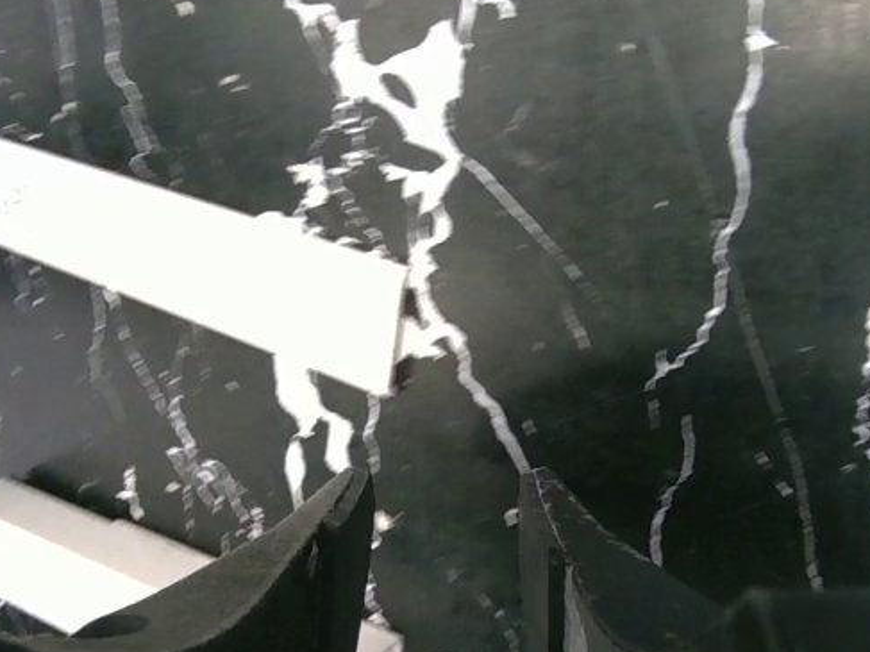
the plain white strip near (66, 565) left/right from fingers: 10.7 cm left
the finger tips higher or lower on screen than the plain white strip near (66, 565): higher
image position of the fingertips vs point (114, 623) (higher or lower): higher
